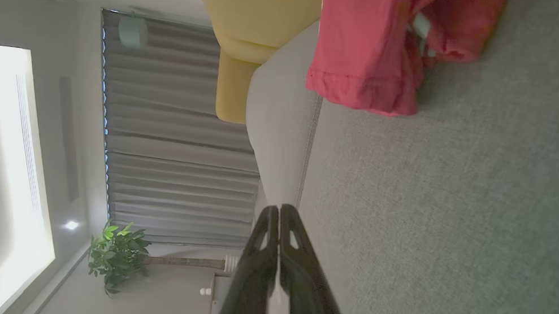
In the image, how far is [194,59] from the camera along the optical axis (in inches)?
137.94

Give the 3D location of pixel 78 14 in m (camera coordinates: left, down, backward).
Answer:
(2.123, -1.503, -3.037)

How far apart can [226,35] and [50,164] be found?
260.9 centimetres

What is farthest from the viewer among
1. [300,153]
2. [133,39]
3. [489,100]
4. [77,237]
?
[77,237]

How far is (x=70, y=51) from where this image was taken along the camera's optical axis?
10.128 feet

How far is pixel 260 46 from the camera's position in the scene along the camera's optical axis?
160.1 cm

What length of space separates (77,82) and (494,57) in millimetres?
3938

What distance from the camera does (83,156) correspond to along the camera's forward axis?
3371 millimetres

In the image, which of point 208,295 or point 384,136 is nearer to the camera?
point 384,136

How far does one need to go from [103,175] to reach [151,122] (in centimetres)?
91.7

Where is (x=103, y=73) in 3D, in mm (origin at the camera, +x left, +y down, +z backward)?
(2026, -954, -3269)

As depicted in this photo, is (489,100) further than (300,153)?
No

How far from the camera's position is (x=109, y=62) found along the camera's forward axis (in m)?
3.353

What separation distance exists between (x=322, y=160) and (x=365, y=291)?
0.174 m

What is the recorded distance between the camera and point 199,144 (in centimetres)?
374.1

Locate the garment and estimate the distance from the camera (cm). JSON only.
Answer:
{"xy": [383, 34], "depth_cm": 14.6}

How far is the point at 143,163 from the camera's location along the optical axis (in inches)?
144.43

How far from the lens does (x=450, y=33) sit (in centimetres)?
14.6
